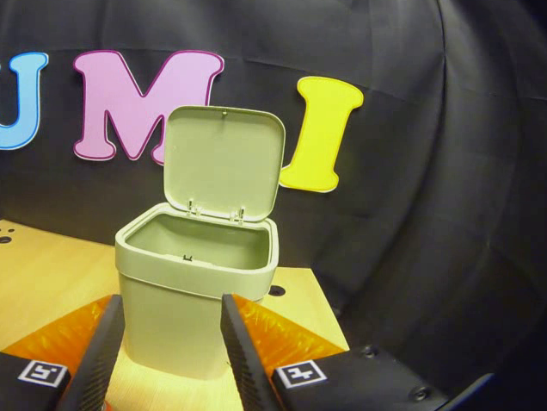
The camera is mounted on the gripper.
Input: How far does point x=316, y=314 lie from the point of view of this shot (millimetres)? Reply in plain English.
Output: Measured from the camera, point x=316, y=314 is 634 millimetres away.
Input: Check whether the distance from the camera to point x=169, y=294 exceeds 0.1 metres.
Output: Yep
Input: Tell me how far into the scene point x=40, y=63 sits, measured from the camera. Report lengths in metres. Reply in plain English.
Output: Seen from the camera, point x=40, y=63 lies at a depth of 0.393 metres.
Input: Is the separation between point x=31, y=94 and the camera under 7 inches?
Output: Nope
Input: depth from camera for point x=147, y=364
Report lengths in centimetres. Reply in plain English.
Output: Point x=147, y=364 is at a depth of 36.4 centimetres.
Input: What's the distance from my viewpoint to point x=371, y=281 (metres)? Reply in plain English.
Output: From the lens, point x=371, y=281 is about 0.812 metres away.
